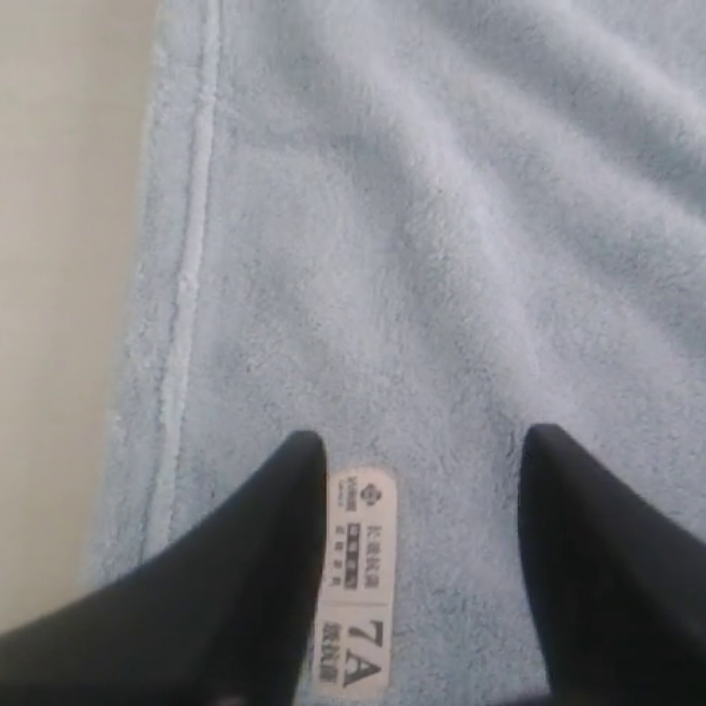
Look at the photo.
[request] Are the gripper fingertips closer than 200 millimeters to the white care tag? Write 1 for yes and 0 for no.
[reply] 1
